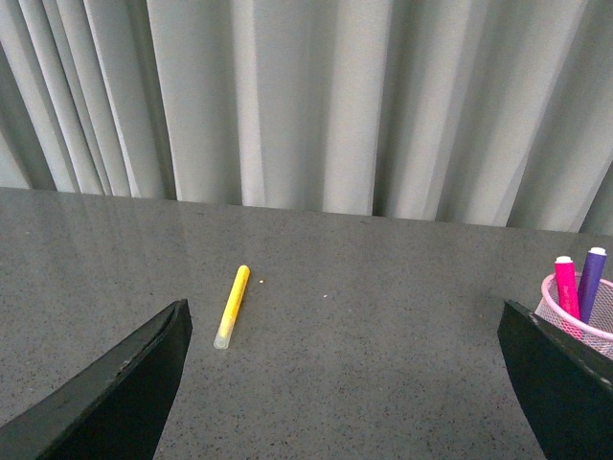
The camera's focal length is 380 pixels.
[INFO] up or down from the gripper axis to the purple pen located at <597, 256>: Down.
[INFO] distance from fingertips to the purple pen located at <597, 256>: 38.5 centimetres.
